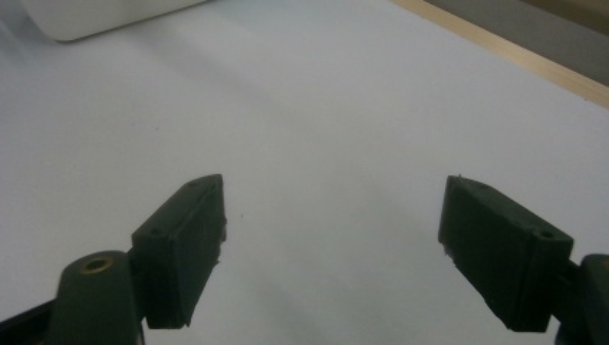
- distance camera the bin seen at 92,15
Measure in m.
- 0.288 m.
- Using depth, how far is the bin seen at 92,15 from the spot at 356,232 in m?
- 0.308 m.
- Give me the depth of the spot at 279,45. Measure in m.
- 0.323 m.
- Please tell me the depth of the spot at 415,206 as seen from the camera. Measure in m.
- 0.221 m.
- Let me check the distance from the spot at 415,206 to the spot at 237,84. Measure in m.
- 0.183 m.
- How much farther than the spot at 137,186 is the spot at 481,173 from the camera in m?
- 0.038 m.
